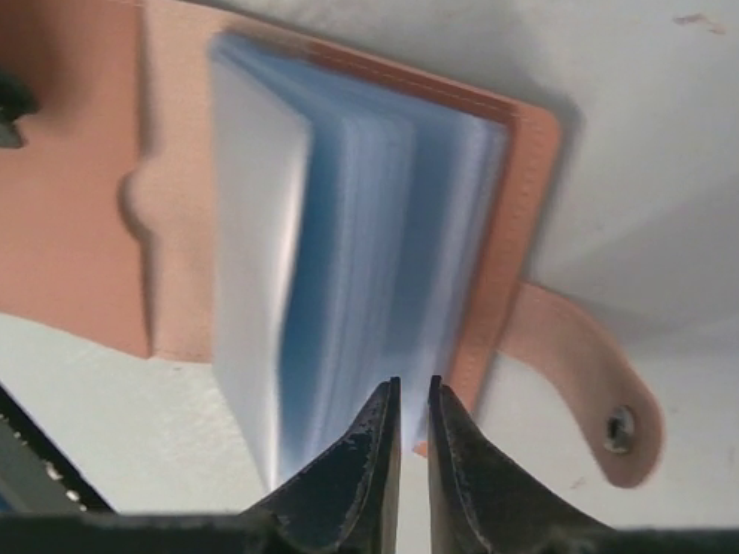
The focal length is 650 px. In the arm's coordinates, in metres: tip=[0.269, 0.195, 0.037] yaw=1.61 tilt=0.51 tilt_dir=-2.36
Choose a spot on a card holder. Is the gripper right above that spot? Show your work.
Card holder: at (100, 209)
Going straight down, the gripper lands at: (434, 360)
Gap right in the picture: about -0.098 m
Gap up in the picture: about 0.028 m
Picture right, in the arm's axes = (cos(yaw), sin(yaw)) = (cos(1.61), sin(1.61)) = (-0.039, 0.999)
Picture up, in the arm's axes = (-sin(yaw), cos(yaw)) = (-0.999, -0.039)
Move = gap right * picture right + gap up * picture up = -0.098 * (-0.039, 0.999) + 0.028 * (-0.999, -0.039) = (-0.024, -0.099) m
Goal = tip + move = (0.269, 0.195) + (-0.024, -0.099) = (0.245, 0.096) m
Distance to move = sqrt((-0.024)^2 + (-0.099)^2) = 0.102 m
Lined up (within 0.02 m)? 0.102 >= 0.02, so no
